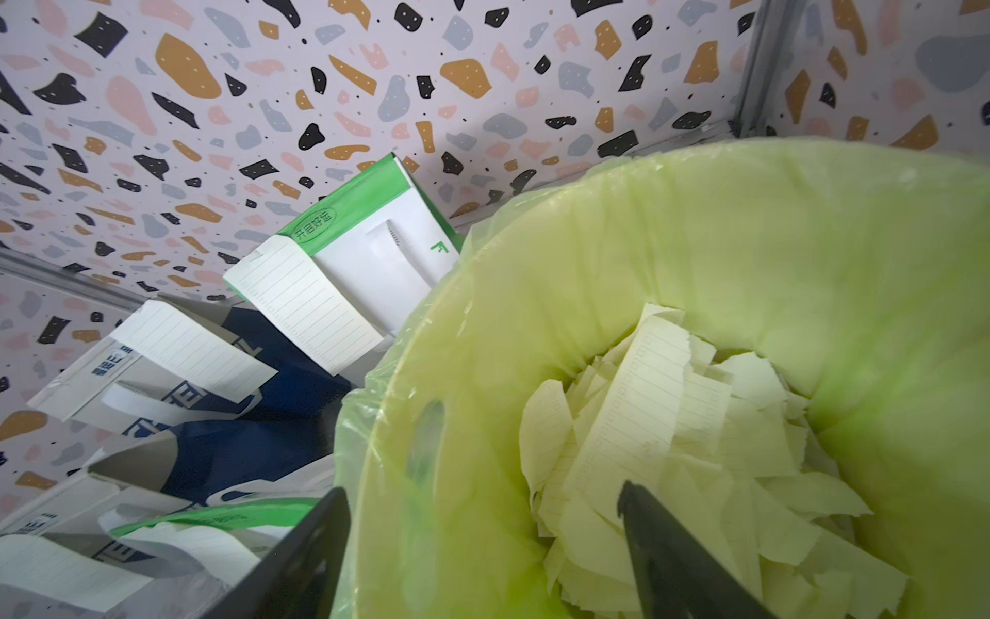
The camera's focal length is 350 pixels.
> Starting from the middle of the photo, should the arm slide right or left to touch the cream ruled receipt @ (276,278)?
left
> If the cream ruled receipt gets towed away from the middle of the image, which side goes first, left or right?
left
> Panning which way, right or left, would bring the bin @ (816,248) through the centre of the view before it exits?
right
